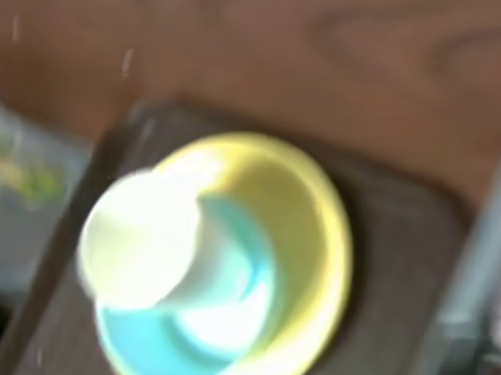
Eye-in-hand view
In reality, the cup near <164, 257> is 0.091 meters wide.
